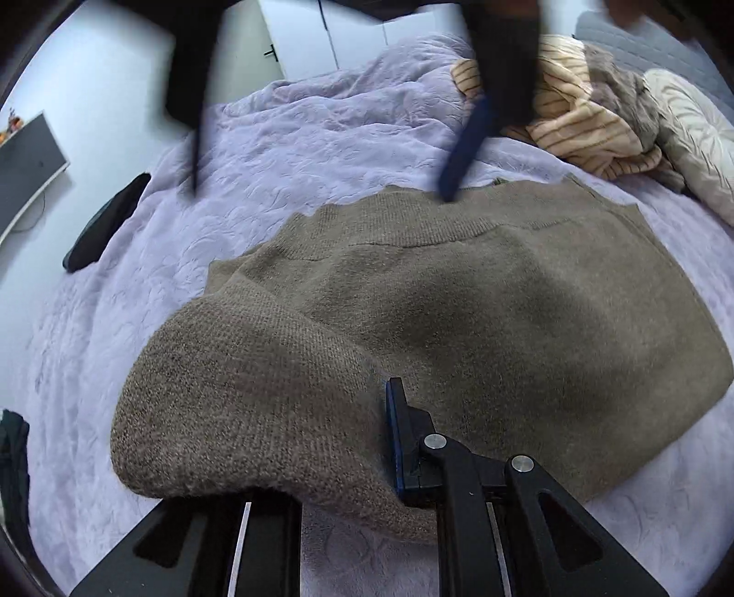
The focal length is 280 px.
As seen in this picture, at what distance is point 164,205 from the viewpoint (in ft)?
1.303

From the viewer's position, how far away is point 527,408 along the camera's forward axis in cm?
12.9

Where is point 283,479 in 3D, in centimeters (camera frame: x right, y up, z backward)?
(-2.2, -4.2, -6.0)

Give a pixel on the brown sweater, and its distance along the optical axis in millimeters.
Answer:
(504, 299), 168 millimeters

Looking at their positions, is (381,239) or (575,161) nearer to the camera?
(381,239)

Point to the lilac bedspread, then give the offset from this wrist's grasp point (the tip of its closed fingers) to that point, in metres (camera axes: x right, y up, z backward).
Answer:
[321, 133], offset (-0.083, 0.352, -0.295)

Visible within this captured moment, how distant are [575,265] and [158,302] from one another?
395 mm

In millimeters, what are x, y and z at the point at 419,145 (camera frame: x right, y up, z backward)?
(69, 224, -328)

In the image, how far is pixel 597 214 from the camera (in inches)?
8.13

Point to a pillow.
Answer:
(688, 133)

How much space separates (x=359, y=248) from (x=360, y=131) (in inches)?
12.12

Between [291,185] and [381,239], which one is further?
[291,185]

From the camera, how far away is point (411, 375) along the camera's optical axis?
151mm

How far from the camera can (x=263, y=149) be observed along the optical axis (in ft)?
1.434

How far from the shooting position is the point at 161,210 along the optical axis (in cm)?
38.5

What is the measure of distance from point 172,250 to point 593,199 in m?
0.508

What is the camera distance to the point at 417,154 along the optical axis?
31.3 cm

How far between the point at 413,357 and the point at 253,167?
407 mm

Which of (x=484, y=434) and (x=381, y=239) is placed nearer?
(x=484, y=434)

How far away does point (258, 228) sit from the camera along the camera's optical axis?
0.280 metres
